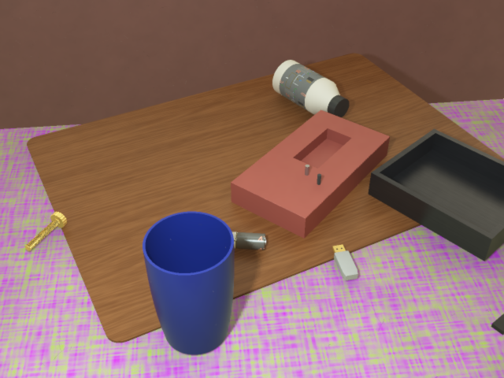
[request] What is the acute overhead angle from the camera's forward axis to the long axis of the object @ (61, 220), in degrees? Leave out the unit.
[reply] 27
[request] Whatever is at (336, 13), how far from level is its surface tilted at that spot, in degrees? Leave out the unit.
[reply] 90
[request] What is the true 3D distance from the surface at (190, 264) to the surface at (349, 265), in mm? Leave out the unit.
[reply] 173
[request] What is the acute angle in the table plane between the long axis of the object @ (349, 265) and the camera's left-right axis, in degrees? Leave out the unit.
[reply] 77
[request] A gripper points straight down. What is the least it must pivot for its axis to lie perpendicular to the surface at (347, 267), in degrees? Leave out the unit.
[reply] 1
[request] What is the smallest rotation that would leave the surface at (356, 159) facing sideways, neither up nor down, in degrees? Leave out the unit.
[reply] 90
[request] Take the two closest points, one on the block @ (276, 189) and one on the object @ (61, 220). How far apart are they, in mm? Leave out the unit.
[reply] 192
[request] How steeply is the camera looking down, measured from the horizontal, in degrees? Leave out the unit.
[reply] 40
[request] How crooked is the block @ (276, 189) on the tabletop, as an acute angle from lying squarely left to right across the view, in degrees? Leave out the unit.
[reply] 53
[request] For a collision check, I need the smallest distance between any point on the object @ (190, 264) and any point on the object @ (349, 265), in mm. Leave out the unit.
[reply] 130
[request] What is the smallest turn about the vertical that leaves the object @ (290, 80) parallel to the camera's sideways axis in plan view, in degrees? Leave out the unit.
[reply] 50
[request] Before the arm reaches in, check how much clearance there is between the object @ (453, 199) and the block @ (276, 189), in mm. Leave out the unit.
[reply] 19
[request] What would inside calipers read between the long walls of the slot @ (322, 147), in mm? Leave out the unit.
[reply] 37
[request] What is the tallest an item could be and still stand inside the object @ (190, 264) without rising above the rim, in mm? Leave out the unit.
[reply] 109
